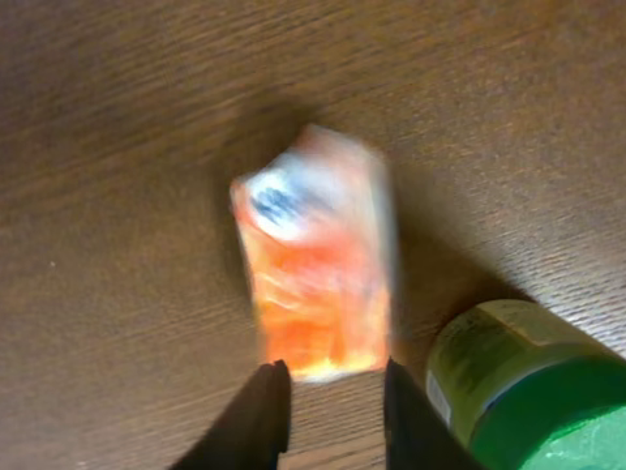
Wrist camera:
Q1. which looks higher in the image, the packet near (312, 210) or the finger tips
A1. the packet near (312, 210)

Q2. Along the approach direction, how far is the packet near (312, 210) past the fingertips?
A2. around 6.2 centimeters

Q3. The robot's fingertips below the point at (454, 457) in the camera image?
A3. no

